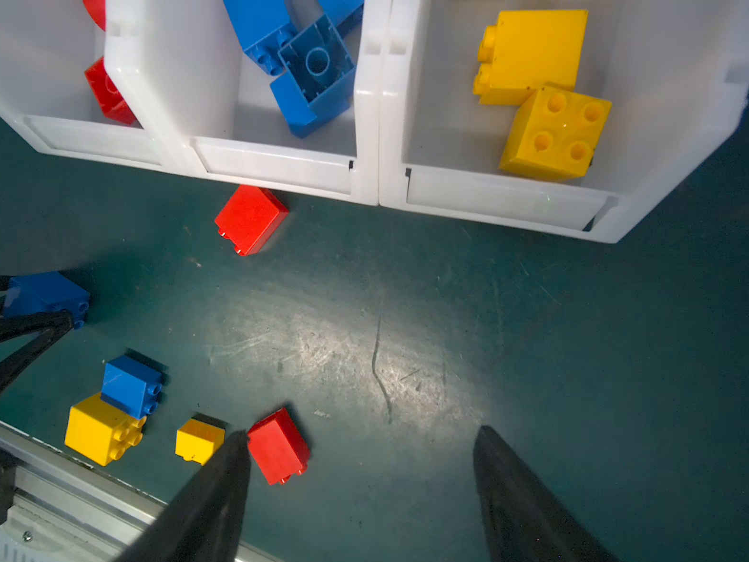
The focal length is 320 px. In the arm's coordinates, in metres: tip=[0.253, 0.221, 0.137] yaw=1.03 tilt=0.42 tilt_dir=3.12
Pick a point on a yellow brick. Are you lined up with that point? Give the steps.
Yellow brick: pixel (201, 438)
Where the gripper would land: (390, 328)
Gap right in the image ≈ -0.141 m
Gap up in the image ≈ -0.084 m
Image right, in the arm's axes = (cos(yaw), sin(yaw)) = (cos(1.03), sin(1.03)) = (0.515, 0.857)
Image up, in the arm's axes = (-sin(yaw), cos(yaw)) = (-0.857, 0.515)
Move = gap right × image right + gap up × image up = -0.141 × (0.515, 0.857) + (-0.084) × (-0.857, 0.515) = (-0.001, -0.164) m
New position = tip + move = (0.253, 0.221) + (-0.001, -0.164) = (0.252, 0.057) m
Length of the move = √((-0.001)² + (-0.164)²) = 0.164 m
Lined up (within 0.02 m)? 0.164 ≥ 0.02, so no
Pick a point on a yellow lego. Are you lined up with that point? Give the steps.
Yellow lego: pixel (528, 56)
Where the gripper would land: (390, 328)
Gap right in the image ≈ 0.068 m
Gap up in the image ≈ 0.138 m
Image right, in the arm's axes = (cos(yaw), sin(yaw)) = (cos(1.03), sin(1.03)) = (0.515, 0.857)
Image up, in the arm's axes = (-sin(yaw), cos(yaw)) = (-0.857, 0.515)
Move = gap right × image right + gap up × image up = 0.068 × (0.515, 0.857) + 0.138 × (-0.857, 0.515) = (-0.083, 0.129) m
New position = tip + move = (0.253, 0.221) + (-0.083, 0.129) = (0.170, 0.350) m
Length of the move = √((-0.083)² + 0.129²) = 0.153 m
Lined up (within 0.02 m)? 0.153 ≥ 0.02, so no
